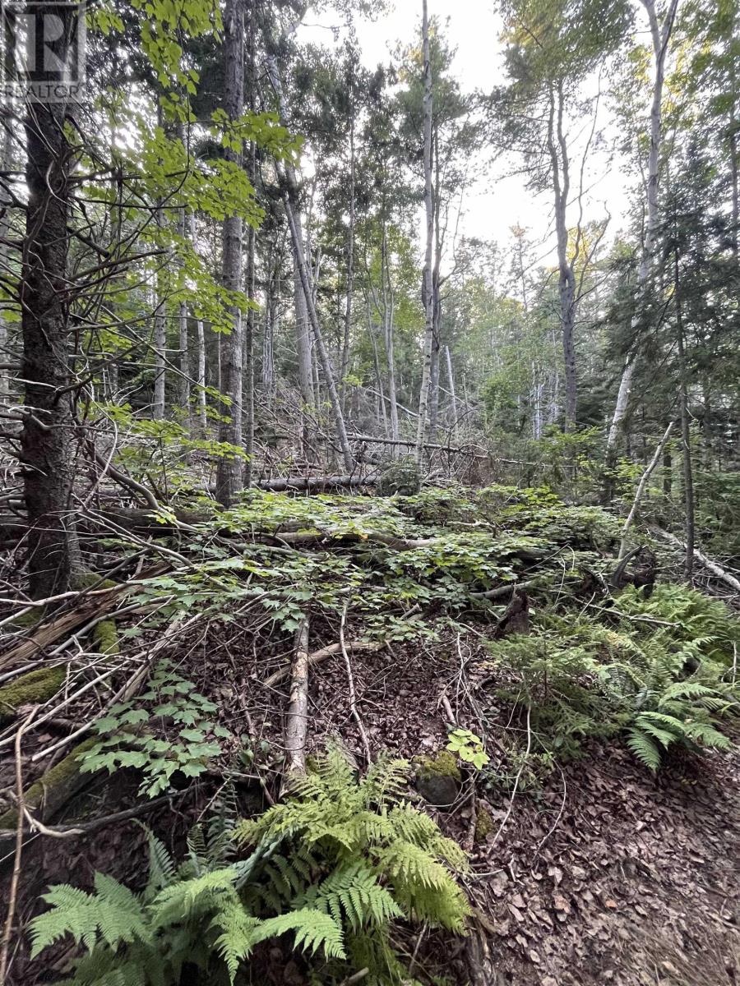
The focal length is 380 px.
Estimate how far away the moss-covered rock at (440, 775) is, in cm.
224.0
